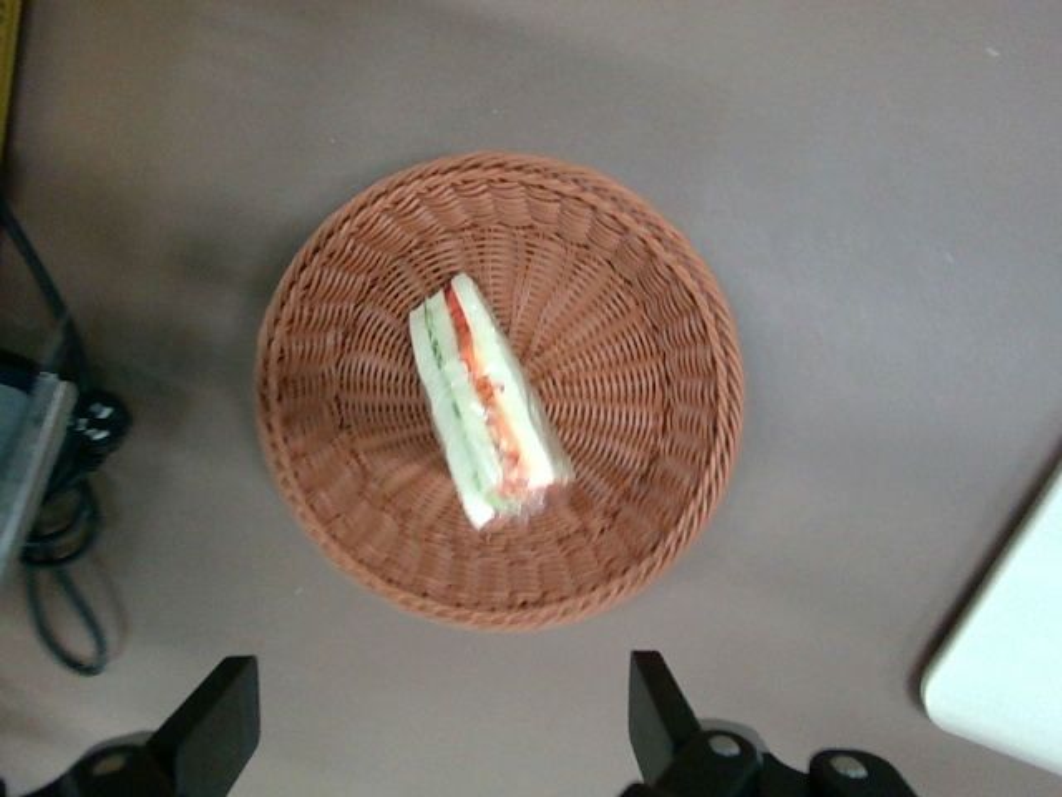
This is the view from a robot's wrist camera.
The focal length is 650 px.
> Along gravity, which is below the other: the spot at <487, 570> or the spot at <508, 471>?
spot at <487, 570>
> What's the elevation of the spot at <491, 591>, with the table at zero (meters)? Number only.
0.039
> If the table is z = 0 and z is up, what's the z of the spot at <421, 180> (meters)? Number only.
0.046
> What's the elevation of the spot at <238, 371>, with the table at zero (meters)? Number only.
0.000
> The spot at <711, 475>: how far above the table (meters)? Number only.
0.055
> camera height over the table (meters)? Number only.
0.427
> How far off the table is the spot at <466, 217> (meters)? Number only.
0.016
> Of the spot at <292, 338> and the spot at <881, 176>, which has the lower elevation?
spot at <881, 176>
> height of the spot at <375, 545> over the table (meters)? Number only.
0.035
